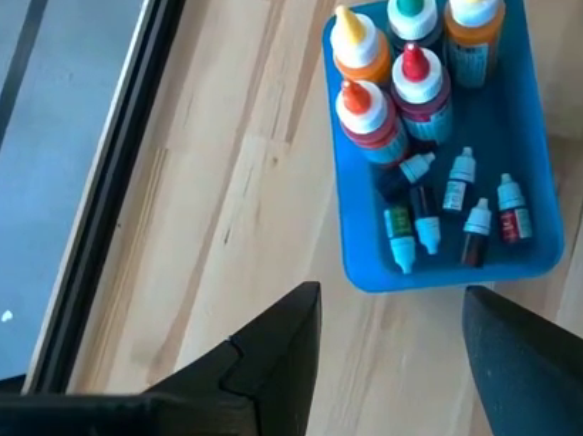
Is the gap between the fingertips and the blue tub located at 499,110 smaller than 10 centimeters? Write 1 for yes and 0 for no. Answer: 0
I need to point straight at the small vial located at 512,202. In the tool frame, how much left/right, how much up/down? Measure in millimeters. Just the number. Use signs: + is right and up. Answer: [91, -32]
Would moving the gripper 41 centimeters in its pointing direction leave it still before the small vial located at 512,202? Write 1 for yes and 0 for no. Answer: 0
